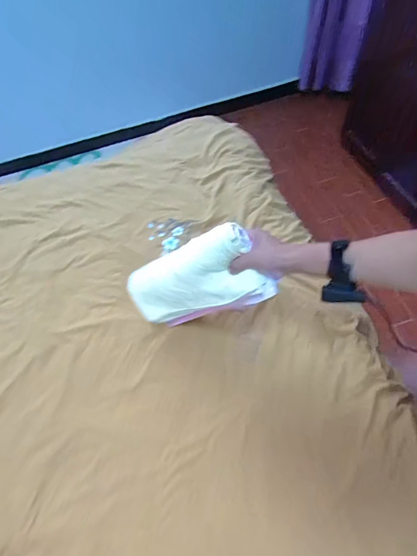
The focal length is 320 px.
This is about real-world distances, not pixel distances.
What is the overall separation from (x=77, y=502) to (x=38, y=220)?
0.79 meters

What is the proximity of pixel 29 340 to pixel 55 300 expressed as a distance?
0.397ft

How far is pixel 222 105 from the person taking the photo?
193.5 cm

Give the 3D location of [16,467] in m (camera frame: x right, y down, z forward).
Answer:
(-0.427, 0.421, 0.704)

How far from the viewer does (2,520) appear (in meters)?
0.65

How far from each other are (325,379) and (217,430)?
28.6cm

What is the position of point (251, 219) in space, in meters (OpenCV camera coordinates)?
(0.130, -0.178, 0.967)

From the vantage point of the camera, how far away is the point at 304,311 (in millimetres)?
826

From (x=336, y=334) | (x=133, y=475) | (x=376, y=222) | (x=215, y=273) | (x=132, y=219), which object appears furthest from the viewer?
(x=376, y=222)

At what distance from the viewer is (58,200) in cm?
105.2

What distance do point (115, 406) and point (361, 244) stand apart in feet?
2.11

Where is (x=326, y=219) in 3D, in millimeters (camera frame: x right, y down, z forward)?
(639, -314, 1719)

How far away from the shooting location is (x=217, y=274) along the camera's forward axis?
60.9cm

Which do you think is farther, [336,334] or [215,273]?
[336,334]

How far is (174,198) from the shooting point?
108.2 centimetres

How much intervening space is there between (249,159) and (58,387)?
35.80 inches

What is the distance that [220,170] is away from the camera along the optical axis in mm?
1053

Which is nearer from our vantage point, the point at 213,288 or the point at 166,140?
the point at 213,288

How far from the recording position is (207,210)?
109.7 cm

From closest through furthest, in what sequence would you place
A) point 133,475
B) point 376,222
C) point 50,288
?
point 133,475
point 50,288
point 376,222

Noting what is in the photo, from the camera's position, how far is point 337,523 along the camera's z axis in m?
0.64

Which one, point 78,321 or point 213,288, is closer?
point 213,288

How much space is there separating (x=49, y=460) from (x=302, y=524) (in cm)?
56.3
